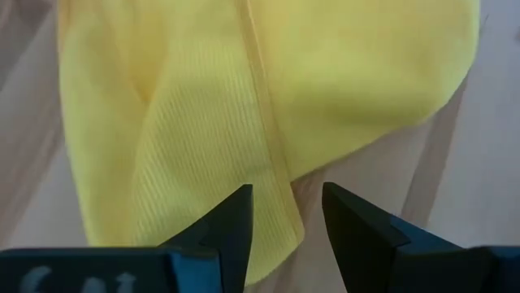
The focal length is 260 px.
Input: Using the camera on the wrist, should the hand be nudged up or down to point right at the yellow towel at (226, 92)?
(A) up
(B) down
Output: A
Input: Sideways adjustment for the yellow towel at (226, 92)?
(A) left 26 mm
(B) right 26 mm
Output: A
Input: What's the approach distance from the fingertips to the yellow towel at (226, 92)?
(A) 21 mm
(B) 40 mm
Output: A
